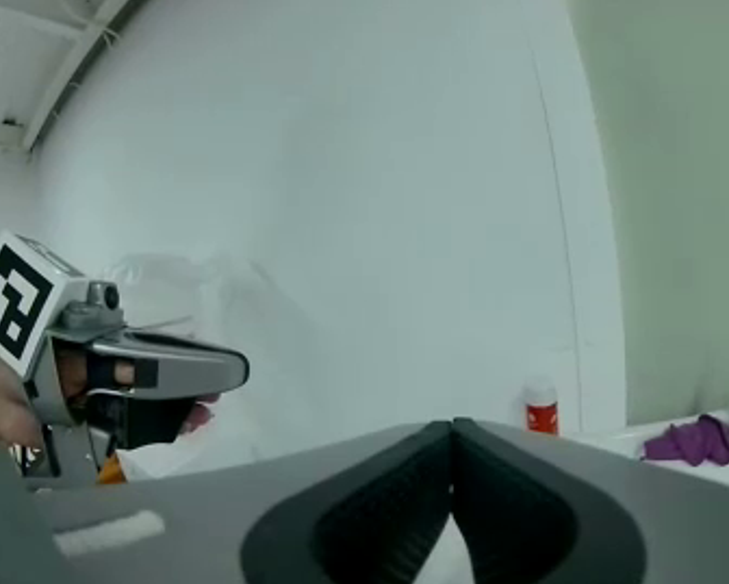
Between pixel column 328, row 463 and pixel column 576, row 354, which is nearer the lens?
Pixel column 328, row 463.
Check if pixel column 257, row 196 is closer to camera than pixel column 469, row 200. Yes or no?
No.
please estimate depth for pixel column 276, row 389
~94.7 centimetres.
Pixel column 645, row 81 is how far from the camera?
~48.0 centimetres.
distance camera pixel column 467, row 179
~60.0 centimetres.
